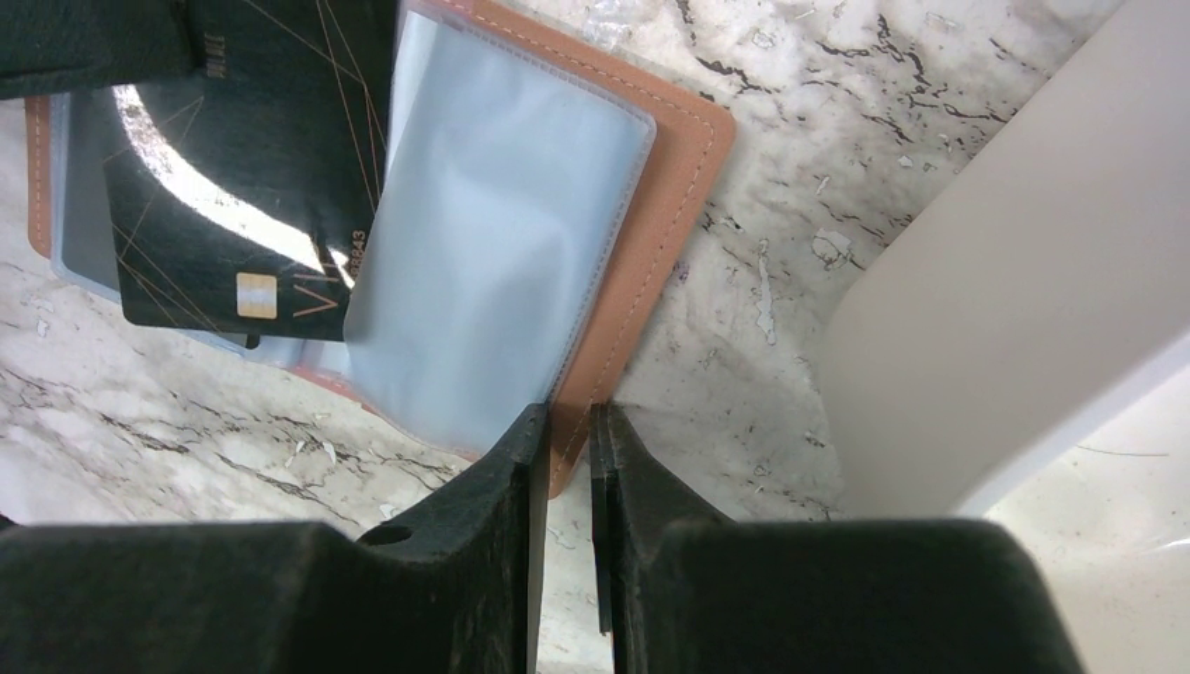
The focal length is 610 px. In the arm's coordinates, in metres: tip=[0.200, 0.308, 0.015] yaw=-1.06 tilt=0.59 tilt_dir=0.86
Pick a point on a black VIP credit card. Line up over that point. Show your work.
Black VIP credit card: at (246, 141)
Spot straight below the gripper: (572, 415)
Gap right in the image ~ -0.066 m
Gap up in the image ~ 0.064 m
Image right, in the arm's axes = (cos(yaw), sin(yaw)) = (cos(-1.06), sin(-1.06)) = (0.489, -0.872)
Image up, in the arm's axes = (-sin(yaw), cos(yaw)) = (0.872, 0.489)
Move = gap right * image right + gap up * image up = -0.066 * (0.489, -0.872) + 0.064 * (0.872, 0.489) = (0.024, 0.089) m
New position = tip + move = (0.200, 0.308) + (0.024, 0.089) = (0.224, 0.397) m
Length of the move = sqrt(0.024**2 + 0.089**2) = 0.092 m
Already lined up (within 0.02 m)? 0.092 >= 0.02, so no
